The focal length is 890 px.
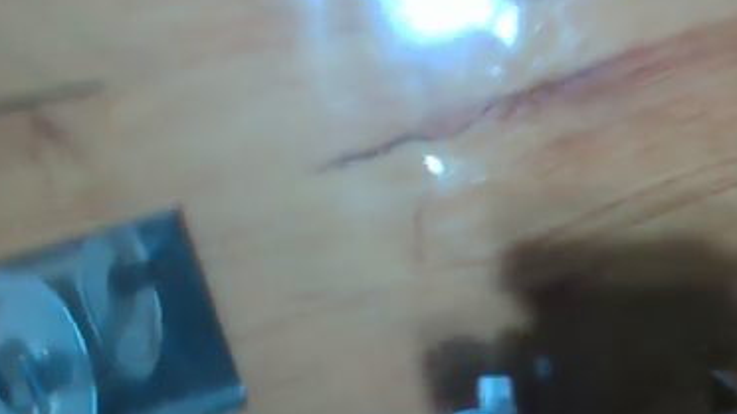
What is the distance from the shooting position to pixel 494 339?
44.2 cm

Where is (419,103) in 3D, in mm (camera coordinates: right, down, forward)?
(24, -49, 429)

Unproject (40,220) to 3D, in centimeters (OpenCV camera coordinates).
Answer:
(-15.8, 0.7, 45.7)

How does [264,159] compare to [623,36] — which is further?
[264,159]

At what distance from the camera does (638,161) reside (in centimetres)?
42.1

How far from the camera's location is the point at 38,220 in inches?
18.00

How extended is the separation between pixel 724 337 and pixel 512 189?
0.425 feet

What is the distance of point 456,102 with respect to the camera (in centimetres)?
42.7

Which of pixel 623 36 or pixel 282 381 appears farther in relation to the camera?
pixel 282 381

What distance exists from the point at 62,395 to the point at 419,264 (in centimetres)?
16.9

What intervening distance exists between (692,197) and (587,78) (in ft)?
0.254

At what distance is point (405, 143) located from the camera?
0.433 meters

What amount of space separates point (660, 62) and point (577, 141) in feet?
0.177

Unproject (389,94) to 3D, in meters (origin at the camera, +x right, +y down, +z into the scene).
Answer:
(0.010, -0.054, 0.430)

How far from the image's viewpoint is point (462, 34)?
1.385 ft

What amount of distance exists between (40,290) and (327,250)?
0.128 m

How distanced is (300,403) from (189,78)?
16.9 cm

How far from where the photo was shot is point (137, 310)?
456 mm

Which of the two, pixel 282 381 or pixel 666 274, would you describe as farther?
pixel 282 381

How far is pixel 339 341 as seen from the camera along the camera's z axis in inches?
17.73

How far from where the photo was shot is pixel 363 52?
1.407ft
